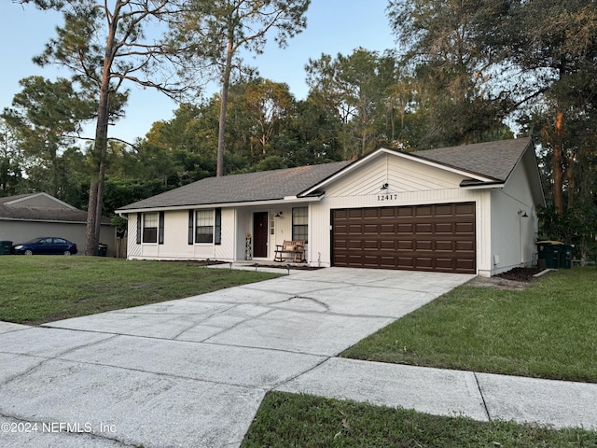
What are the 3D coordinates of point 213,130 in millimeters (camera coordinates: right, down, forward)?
(-7273, -7989, 34188)

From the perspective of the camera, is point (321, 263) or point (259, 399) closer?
point (259, 399)

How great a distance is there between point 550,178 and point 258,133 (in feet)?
71.9

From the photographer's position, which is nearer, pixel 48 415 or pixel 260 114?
pixel 48 415

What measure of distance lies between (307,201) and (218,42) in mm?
10027

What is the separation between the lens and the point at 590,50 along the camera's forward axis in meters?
14.1

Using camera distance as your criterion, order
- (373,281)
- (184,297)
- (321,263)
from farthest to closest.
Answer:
(321,263), (373,281), (184,297)

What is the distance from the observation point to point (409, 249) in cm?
1157

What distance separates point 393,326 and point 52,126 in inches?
569

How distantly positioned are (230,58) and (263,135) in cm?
874

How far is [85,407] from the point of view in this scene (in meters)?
3.06

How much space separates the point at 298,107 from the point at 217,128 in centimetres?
715

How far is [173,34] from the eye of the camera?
18.3m

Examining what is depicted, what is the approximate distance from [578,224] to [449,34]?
8861 millimetres

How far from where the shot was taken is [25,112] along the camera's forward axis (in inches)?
598

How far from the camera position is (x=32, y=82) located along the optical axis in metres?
15.9

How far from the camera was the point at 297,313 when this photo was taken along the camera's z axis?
21.6 ft

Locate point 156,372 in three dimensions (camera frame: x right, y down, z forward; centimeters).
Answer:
(-134, 141, 379)

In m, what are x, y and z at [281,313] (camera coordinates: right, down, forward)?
(-0.28, 1.46, 6.57)

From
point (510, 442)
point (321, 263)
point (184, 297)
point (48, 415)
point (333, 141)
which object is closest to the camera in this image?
point (510, 442)

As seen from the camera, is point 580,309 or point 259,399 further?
point 580,309

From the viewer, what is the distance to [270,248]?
1541cm

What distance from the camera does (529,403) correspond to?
10.1 feet
